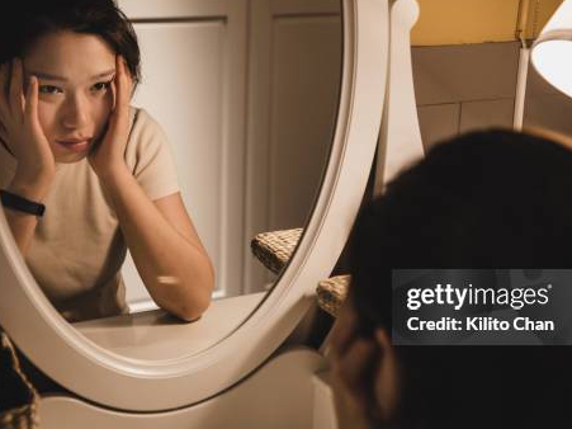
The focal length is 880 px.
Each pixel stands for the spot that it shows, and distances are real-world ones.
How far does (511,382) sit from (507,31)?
0.68 m

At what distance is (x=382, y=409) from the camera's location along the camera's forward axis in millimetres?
500

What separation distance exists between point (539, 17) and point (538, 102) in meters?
0.11

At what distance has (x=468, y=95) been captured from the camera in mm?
1030

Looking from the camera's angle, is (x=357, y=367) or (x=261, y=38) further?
(x=261, y=38)

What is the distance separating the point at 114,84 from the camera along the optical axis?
0.78 meters

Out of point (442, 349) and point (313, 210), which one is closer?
point (442, 349)

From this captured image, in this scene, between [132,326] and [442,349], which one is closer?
[442,349]

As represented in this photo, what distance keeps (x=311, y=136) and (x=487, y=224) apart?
45cm

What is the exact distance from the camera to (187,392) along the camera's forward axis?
88cm

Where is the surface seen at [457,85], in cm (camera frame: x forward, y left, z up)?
(102, -20, 15)

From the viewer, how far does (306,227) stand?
91 centimetres

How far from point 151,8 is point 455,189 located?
402mm

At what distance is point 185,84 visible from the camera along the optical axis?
80 centimetres

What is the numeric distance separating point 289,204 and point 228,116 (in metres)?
0.12

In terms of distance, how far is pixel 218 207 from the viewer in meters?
0.85

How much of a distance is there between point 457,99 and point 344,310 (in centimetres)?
55

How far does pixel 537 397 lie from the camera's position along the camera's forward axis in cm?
49

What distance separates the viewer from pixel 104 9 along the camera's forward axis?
0.75m

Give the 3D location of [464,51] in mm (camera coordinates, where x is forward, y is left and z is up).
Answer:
(1021, -208, 190)

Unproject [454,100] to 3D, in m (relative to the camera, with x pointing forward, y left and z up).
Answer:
(1.02, -0.20, 0.13)
